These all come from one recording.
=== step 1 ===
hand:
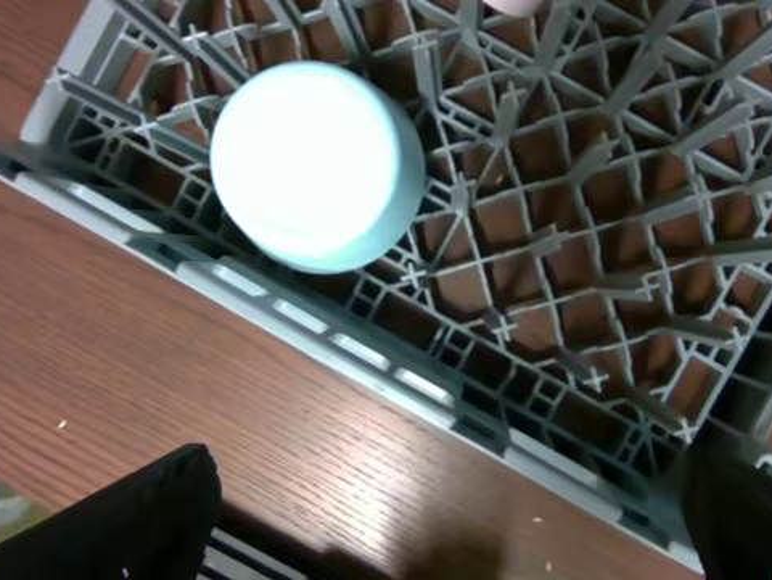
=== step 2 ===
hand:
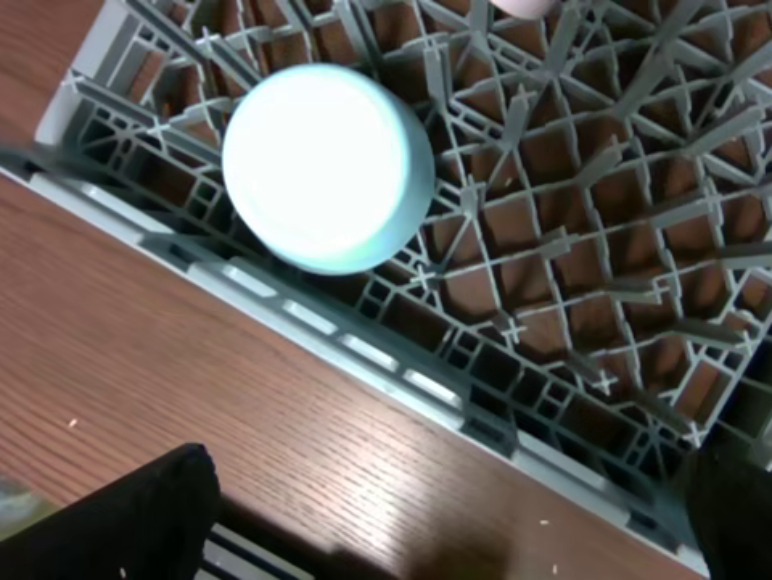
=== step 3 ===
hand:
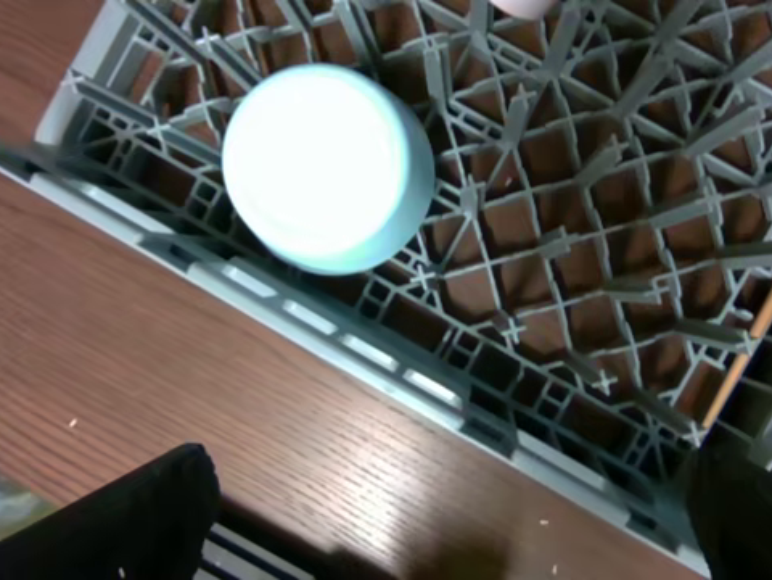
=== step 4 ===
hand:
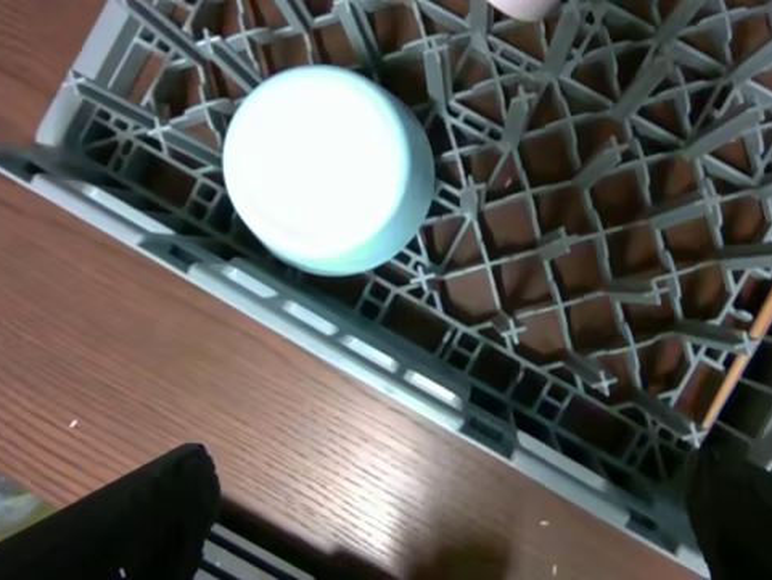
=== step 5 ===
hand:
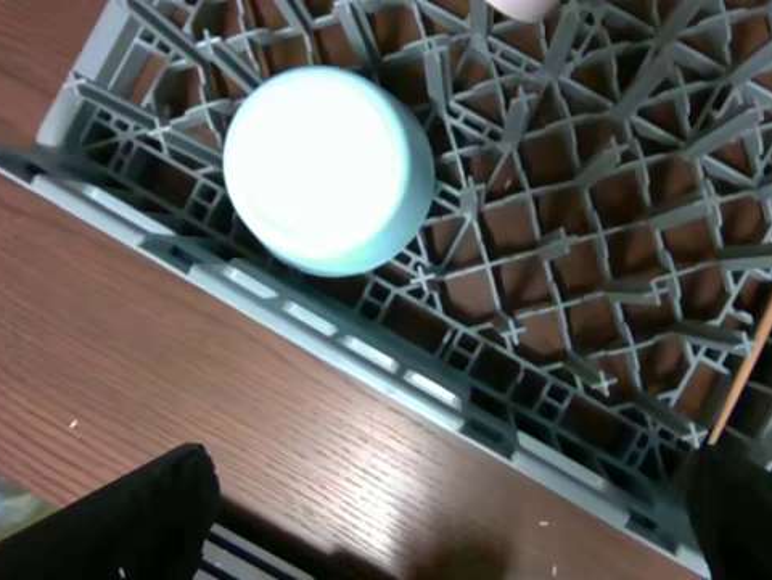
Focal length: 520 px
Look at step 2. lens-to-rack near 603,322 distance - 35 cm.
